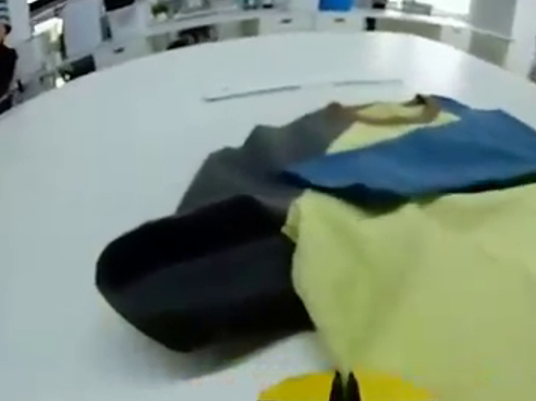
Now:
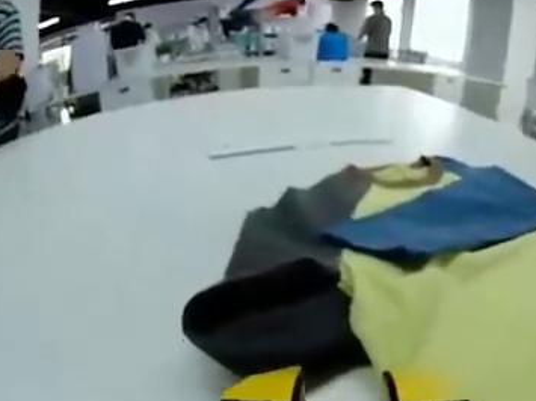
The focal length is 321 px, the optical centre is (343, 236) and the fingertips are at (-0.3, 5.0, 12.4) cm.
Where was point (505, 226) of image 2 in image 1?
[504, 170]
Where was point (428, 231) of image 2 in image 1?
[413, 171]
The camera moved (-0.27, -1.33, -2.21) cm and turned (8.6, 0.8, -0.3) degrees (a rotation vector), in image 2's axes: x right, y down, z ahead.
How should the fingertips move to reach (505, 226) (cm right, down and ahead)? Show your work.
Match in image 1: (504, 170)
Lens distortion: too large to triangulate
Estimated depth ≈ 29.2 cm
Right of the camera ≈ 16.2 cm
Down from the camera ≈ -1.0 cm
From the fingertips = (right, down, depth) - fingertips = (16.2, -1.0, 29.2) - (-0.3, 5.0, 12.4) = (16.5, -6.0, 16.8) cm
Would the fingertips close on that exact spot? no
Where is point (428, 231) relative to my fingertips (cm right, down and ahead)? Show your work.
Match in image 1: (413, 171)
Lens distortion: too large to triangulate
Estimated depth ≈ 27.2 cm
Right of the camera ≈ 7.4 cm
Down from the camera ≈ -0.5 cm
From the fingertips = (right, down, depth) - fingertips = (7.4, -0.5, 27.2) - (-0.3, 5.0, 12.4) = (7.7, -5.5, 14.8) cm
Would the fingertips close on that exact spot? no
